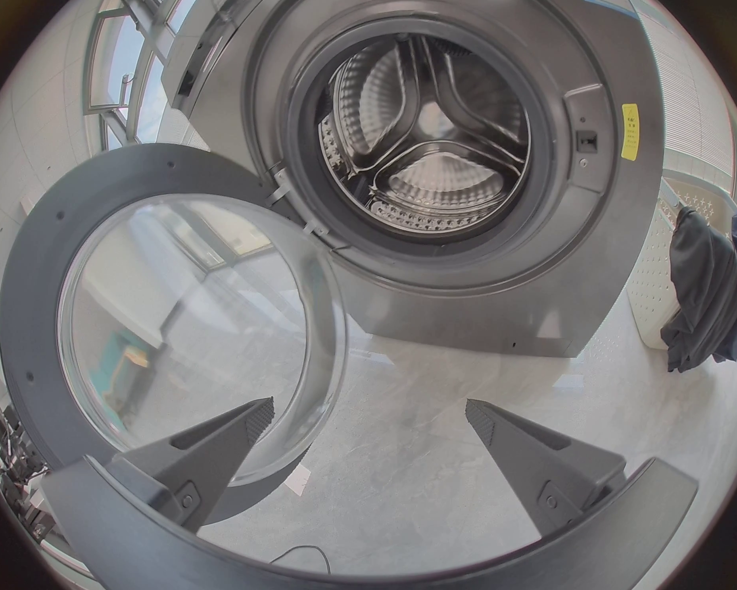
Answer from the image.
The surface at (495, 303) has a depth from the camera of 313 millimetres.
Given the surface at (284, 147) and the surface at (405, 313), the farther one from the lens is the surface at (405, 313).
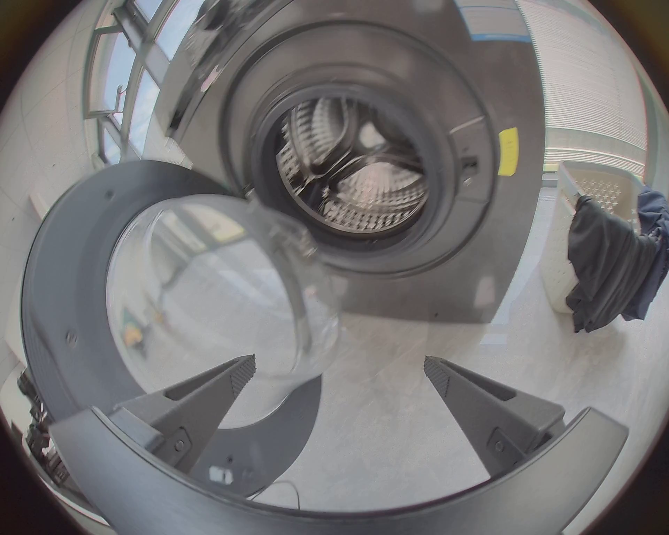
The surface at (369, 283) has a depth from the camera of 433 millimetres.
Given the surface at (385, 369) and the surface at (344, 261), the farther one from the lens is the surface at (385, 369).
